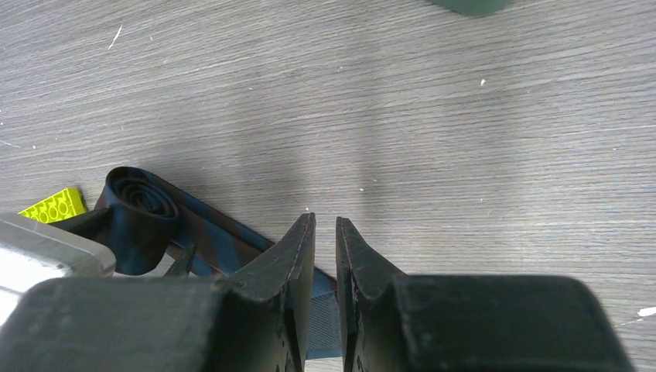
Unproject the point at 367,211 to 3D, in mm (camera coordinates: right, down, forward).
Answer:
(26, 18, 239)

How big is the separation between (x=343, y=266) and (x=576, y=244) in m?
0.18

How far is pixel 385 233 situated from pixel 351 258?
0.14 m

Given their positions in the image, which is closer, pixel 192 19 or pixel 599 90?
pixel 599 90

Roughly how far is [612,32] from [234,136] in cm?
25.2

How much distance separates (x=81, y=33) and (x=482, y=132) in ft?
1.19

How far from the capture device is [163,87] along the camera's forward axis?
0.29 metres

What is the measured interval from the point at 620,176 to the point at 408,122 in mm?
124

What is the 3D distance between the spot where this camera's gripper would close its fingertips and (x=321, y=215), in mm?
102

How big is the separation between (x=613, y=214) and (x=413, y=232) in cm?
11.4

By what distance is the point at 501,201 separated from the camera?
21.0 centimetres

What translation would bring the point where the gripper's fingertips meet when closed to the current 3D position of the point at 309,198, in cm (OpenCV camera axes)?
(-1.3, -0.8, 10.4)

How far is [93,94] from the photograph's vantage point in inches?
12.38

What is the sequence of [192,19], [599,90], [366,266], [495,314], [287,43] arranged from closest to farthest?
1. [495,314]
2. [366,266]
3. [599,90]
4. [287,43]
5. [192,19]

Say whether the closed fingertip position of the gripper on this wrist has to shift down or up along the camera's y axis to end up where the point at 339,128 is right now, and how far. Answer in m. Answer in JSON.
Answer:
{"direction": "up", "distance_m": 0.059}

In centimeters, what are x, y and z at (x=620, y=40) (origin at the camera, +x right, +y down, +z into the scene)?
(16.0, -8.0, 18.2)

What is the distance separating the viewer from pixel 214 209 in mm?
281

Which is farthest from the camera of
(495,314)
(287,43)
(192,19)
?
(192,19)

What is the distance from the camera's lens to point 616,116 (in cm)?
18.6

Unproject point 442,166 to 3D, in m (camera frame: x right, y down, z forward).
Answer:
(0.074, -0.014, 0.220)

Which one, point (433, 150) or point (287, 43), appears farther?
point (287, 43)

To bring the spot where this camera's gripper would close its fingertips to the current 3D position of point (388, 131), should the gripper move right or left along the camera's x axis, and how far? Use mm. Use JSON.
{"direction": "right", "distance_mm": 43}

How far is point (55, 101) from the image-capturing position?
33.3cm

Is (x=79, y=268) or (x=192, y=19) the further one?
(x=192, y=19)

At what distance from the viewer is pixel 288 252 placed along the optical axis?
10.0cm

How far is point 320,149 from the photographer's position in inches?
9.68

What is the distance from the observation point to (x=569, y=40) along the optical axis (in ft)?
0.62
